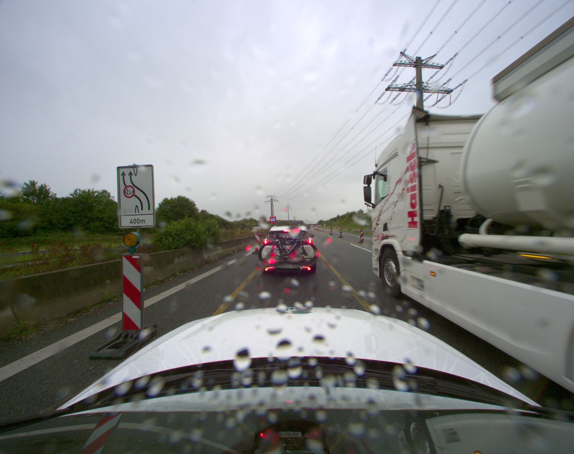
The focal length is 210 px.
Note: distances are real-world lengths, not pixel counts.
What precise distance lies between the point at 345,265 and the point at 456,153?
5.34 m

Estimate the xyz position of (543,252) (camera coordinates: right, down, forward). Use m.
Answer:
(2.18, 0.22, 1.86)

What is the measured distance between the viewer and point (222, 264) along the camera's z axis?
913 cm

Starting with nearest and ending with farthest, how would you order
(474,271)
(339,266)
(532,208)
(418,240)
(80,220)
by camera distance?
1. (532,208)
2. (474,271)
3. (418,240)
4. (339,266)
5. (80,220)

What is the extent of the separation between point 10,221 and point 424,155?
63183 mm

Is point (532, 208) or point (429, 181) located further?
point (429, 181)

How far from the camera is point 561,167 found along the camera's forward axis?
169cm

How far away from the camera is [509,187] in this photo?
2067 millimetres

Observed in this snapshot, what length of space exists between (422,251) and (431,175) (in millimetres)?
1189

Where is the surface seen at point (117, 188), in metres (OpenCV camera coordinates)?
(-5.63, -1.20, 6.96)

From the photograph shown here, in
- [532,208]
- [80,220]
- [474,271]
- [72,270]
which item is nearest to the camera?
[532,208]

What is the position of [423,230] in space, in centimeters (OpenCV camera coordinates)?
(212, 8, 342)

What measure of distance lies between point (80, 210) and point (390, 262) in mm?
62920

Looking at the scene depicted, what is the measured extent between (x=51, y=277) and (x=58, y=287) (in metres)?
0.22

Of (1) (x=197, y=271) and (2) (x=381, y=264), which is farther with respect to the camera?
(1) (x=197, y=271)

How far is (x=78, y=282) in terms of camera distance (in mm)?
4097

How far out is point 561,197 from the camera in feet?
5.87

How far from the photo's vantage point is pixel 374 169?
493 centimetres

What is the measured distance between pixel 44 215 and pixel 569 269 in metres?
67.8

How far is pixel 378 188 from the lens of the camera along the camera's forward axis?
16.9ft

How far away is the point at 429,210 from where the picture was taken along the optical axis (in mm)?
3255

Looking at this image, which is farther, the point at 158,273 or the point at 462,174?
the point at 462,174

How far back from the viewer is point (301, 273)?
5838 millimetres
